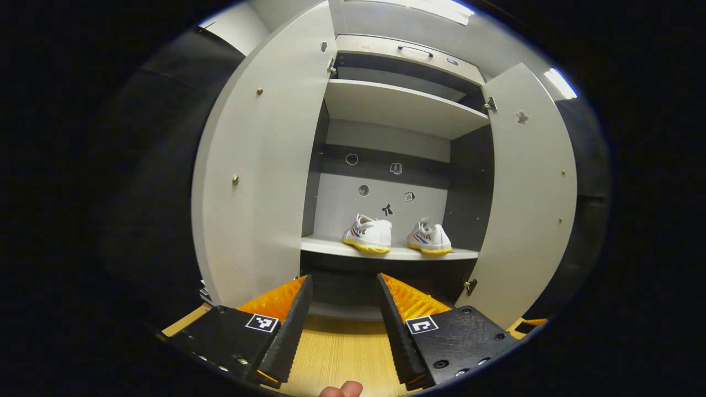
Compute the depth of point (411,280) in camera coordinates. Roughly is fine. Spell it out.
Fifty-five centimetres

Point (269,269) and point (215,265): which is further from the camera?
Point (269,269)

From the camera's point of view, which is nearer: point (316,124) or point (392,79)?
Point (316,124)

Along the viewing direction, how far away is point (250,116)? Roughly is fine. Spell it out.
Eleven centimetres

